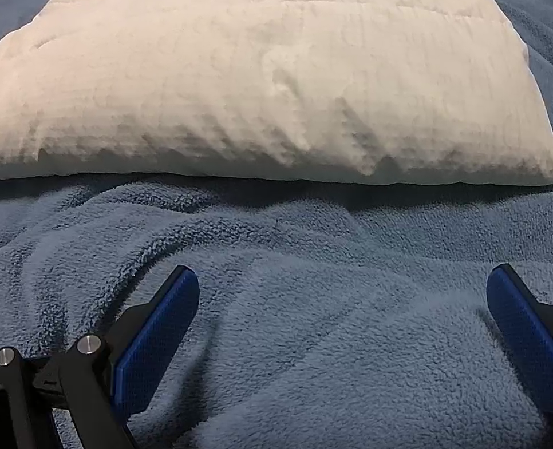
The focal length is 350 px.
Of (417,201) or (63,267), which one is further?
(417,201)

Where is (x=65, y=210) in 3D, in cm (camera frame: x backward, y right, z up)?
(-21.7, -15.1, 0.4)

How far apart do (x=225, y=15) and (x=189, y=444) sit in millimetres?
227

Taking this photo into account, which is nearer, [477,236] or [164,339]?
[164,339]

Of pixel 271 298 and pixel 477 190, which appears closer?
pixel 271 298

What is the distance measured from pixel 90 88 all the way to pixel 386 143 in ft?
0.599

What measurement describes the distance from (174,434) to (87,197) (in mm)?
162

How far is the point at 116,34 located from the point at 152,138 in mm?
83

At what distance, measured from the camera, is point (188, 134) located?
18.6 centimetres

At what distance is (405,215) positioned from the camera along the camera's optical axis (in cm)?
20.2

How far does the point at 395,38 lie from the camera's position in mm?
176

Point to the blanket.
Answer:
(377, 314)

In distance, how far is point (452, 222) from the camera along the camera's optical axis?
19.5cm

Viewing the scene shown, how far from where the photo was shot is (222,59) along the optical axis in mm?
180

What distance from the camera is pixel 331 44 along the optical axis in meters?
0.176

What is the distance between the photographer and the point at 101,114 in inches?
7.44

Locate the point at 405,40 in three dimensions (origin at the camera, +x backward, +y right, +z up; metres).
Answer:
(-0.175, 0.073, 0.107)

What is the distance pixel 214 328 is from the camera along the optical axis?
0.161 m
